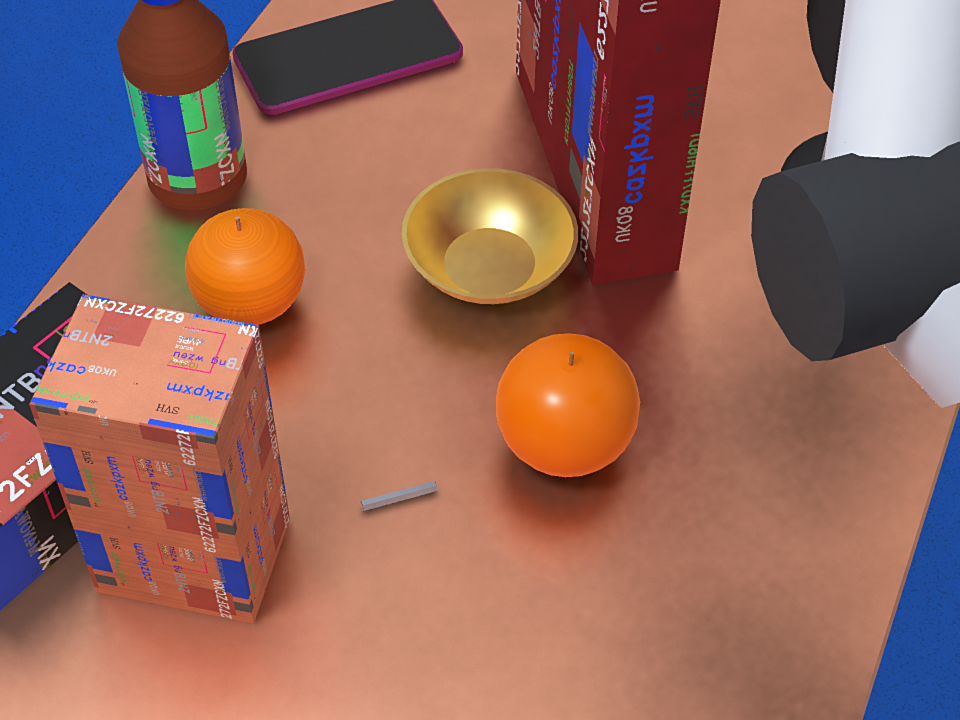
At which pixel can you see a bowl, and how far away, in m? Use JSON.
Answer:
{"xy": [490, 235], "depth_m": 1.028}

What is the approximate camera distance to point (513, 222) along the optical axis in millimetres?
1030

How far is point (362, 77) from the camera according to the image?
1.112 m

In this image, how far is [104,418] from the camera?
2.401 ft

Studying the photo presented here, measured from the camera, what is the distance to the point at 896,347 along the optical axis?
713 mm

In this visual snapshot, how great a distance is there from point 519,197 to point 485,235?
1.28 inches

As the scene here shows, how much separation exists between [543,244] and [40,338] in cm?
31.4

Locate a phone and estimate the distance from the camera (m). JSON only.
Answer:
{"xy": [345, 54], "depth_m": 1.127}

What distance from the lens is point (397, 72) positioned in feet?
3.667

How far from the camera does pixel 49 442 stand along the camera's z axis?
75.9cm

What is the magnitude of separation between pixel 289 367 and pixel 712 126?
34.2cm

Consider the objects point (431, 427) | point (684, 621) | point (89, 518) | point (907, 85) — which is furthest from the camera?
point (431, 427)

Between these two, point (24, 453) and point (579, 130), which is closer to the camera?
point (24, 453)

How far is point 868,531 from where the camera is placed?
0.898 m

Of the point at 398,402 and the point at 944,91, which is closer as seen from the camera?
the point at 944,91

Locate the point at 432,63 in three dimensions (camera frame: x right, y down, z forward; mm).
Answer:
(-33, -206, 1125)

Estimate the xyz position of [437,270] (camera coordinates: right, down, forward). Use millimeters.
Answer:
(-26, -56, 1004)

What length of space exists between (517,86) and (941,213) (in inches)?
19.18

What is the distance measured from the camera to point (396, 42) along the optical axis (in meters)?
1.135
